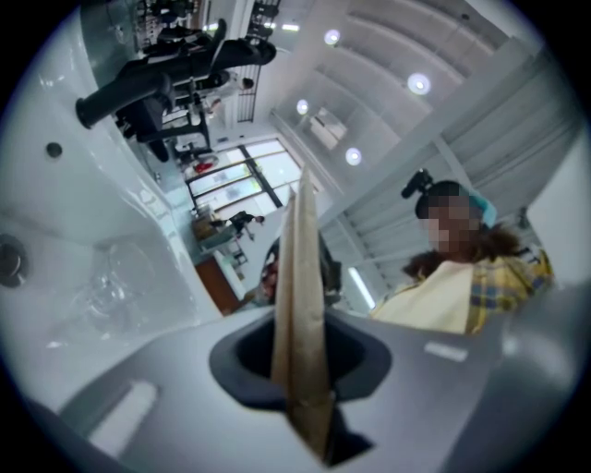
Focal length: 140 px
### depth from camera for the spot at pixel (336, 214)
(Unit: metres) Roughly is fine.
2.3m.

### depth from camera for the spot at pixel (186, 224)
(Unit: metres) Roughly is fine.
2.5m.

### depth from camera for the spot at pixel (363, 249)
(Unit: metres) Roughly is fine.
2.4m.

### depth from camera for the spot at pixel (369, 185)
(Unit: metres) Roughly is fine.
1.6m.

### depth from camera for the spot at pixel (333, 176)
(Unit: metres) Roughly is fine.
4.6m.

